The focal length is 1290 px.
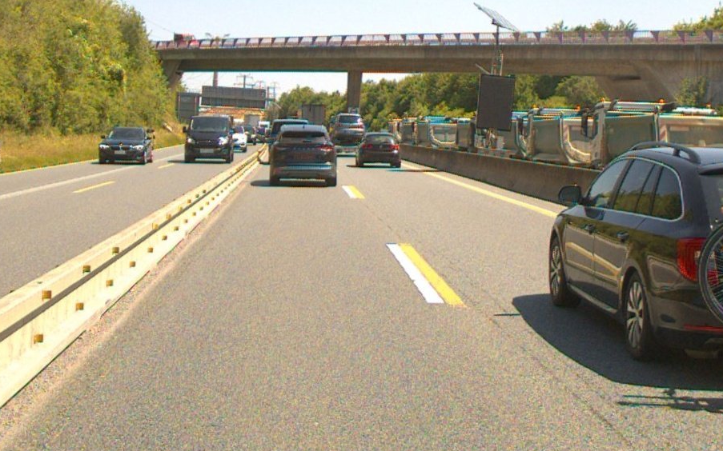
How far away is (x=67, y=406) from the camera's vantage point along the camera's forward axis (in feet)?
23.2

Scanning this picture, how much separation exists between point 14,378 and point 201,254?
8369mm

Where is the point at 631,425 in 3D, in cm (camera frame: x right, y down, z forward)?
(140, 98, 684)

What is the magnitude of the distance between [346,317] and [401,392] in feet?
9.83

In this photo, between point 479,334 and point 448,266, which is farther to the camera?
point 448,266

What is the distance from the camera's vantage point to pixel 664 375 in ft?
27.6

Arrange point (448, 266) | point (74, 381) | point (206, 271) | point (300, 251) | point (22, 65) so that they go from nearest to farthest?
point (74, 381) < point (206, 271) < point (448, 266) < point (300, 251) < point (22, 65)

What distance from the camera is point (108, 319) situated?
33.5 ft

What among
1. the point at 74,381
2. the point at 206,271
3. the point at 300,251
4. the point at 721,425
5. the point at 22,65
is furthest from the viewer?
the point at 22,65

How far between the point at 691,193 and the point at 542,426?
5.10 feet

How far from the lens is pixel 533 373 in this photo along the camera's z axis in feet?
27.3

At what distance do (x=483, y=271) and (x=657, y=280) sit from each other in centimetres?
599

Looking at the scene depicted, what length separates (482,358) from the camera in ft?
28.9

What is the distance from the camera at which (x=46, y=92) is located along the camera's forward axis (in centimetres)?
6158

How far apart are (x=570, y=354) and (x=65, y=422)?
12.3 ft

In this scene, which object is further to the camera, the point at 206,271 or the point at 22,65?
the point at 22,65

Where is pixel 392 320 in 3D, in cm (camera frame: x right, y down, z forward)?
(25, 72, 1051)

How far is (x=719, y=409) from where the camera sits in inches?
289

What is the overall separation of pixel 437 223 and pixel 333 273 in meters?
7.59

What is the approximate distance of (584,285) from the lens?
435 inches

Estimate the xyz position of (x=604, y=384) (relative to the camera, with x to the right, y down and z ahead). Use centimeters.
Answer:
(149, 92, 803)

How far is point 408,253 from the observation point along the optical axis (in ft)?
53.1

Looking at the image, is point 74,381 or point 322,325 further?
point 322,325
